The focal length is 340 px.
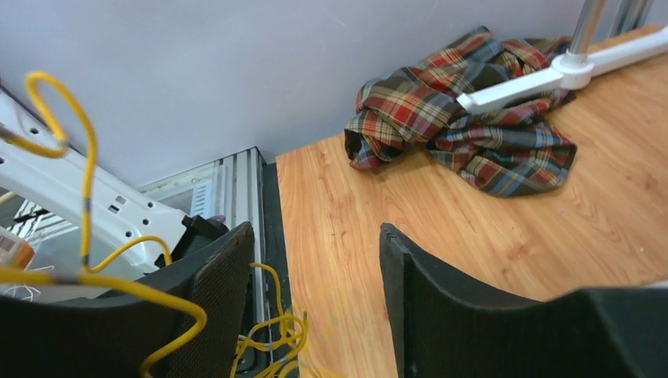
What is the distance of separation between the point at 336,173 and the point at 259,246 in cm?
17.1

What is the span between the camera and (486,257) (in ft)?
1.324

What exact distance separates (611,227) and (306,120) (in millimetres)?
489

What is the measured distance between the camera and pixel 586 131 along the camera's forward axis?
0.480 meters

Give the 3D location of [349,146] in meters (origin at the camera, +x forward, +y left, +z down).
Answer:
(0.545, -0.030, -0.064)

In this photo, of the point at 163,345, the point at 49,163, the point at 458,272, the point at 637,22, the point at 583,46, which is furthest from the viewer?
the point at 637,22

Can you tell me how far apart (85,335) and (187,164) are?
2.234ft

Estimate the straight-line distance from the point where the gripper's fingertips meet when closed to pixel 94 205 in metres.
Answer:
0.253

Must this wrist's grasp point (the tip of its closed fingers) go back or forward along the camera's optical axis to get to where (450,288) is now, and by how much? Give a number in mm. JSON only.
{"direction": "back", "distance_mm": 73}

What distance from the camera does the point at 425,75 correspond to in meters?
0.523

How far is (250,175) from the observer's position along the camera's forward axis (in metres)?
0.627

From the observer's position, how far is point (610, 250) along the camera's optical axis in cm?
36.9

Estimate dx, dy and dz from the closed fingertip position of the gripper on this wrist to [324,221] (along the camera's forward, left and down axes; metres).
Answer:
(0.359, 0.003, 0.032)

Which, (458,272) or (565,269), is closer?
(458,272)

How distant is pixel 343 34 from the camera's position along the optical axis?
55.1cm

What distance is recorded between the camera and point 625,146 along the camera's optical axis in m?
0.446

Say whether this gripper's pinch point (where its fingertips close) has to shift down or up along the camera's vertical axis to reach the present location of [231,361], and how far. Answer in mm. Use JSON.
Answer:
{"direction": "down", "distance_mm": 39}

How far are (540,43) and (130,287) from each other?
0.713m

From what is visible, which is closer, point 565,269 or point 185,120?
point 565,269

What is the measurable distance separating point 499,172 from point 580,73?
21.6 cm

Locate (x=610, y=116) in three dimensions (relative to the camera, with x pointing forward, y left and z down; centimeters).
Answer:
(48.4, -40.3, -10.1)

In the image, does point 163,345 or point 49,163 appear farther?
point 49,163

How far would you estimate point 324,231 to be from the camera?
0.497 meters

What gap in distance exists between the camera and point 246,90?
59.1 centimetres

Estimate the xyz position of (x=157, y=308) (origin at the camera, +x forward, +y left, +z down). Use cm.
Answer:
(6.4, 3.3, 2.3)

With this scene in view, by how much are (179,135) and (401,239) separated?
0.603 meters

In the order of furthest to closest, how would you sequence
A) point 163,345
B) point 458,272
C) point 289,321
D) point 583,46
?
point 583,46
point 289,321
point 458,272
point 163,345
